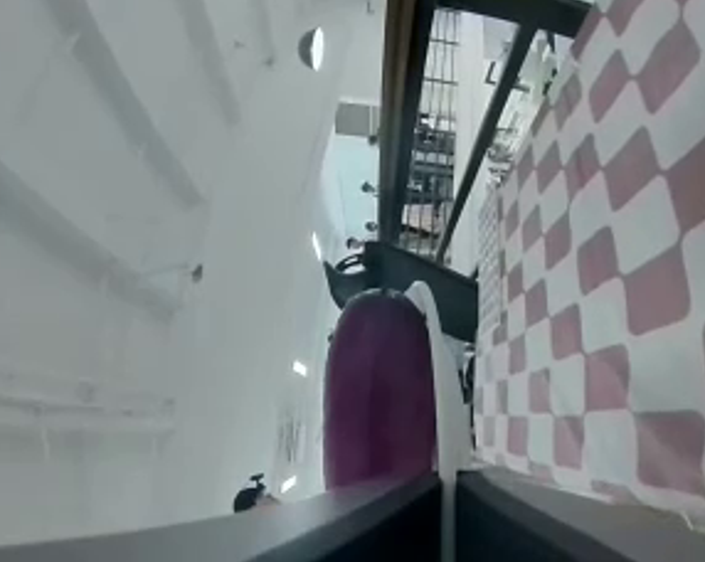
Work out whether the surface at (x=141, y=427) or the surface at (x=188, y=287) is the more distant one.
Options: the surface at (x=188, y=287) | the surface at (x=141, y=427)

the surface at (x=188, y=287)

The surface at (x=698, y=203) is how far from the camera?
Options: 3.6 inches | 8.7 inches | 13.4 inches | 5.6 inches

8.7 inches

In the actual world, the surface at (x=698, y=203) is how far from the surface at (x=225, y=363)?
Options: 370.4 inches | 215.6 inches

215.6 inches

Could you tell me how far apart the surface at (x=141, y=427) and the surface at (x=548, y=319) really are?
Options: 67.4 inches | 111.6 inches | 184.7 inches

184.7 inches

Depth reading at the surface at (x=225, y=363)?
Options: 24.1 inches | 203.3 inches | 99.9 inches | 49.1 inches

203.3 inches

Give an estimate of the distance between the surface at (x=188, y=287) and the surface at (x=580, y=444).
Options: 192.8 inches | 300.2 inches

192.8 inches

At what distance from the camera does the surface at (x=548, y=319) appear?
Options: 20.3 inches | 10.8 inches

20.3 inches

